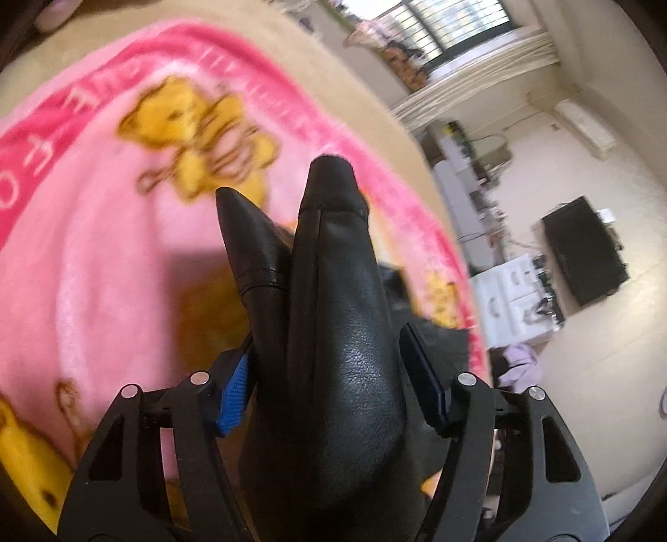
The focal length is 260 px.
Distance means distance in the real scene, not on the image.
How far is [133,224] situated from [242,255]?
11.4 cm

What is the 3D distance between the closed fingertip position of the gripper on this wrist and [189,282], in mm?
117

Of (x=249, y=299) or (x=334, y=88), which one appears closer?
(x=249, y=299)

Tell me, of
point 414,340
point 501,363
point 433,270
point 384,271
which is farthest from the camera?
point 501,363

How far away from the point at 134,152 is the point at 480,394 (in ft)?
0.919

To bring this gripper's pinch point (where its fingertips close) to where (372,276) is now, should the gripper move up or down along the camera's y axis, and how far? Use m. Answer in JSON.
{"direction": "up", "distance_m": 0.030}

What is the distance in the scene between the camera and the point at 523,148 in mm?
1949

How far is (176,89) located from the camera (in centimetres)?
21.3

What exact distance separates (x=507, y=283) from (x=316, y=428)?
5.749 ft

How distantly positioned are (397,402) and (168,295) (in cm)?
16.0

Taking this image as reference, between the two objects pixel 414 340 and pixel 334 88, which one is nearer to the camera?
pixel 414 340

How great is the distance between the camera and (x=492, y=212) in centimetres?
190.4

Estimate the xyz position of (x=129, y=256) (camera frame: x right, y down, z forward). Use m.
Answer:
(-0.143, -0.006, 0.139)

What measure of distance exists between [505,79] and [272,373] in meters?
3.175

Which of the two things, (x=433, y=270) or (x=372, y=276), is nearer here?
(x=372, y=276)

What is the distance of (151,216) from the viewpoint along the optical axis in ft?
0.530

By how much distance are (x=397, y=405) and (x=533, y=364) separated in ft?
5.240

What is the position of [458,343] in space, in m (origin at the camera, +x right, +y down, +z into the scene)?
(0.203, 0.126, 0.369)

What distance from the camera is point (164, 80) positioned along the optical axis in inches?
7.95

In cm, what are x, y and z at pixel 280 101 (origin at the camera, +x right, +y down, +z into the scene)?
(-9.2, -28.5, 37.6)

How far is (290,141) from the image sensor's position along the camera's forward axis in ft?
1.159

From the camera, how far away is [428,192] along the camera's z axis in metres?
1.041

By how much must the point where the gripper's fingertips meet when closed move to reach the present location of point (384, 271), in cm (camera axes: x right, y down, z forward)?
(7.7, -2.6, 24.9)

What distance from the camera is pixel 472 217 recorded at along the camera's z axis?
173.6cm

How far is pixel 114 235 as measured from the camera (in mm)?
133

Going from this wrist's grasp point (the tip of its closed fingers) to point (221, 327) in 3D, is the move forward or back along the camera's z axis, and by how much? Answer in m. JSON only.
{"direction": "forward", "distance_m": 0.047}

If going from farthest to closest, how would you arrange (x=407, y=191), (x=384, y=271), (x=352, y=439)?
(x=407, y=191), (x=384, y=271), (x=352, y=439)
